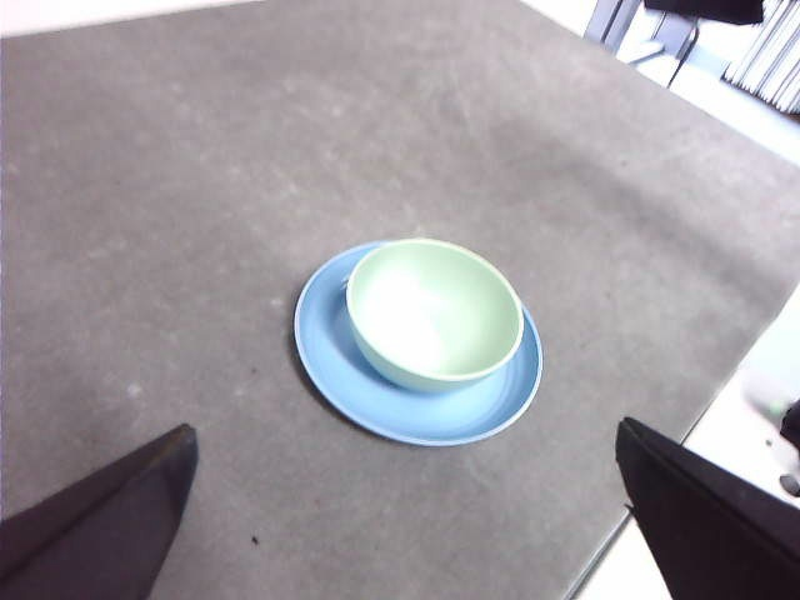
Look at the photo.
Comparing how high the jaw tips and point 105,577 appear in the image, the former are higher.
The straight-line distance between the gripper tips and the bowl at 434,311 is 14.5 in.
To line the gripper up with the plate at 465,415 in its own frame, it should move 1.6 in to the right and 6.3 in down.
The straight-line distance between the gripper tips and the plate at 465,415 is 12.3 in.
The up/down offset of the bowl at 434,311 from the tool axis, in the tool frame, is 4.3 in down.
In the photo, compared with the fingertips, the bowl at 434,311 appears higher.
